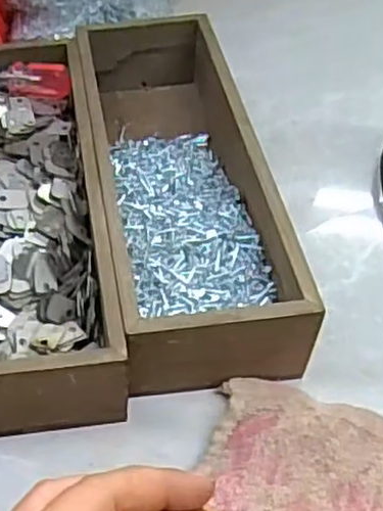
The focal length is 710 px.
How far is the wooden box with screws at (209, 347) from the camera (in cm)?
46.0
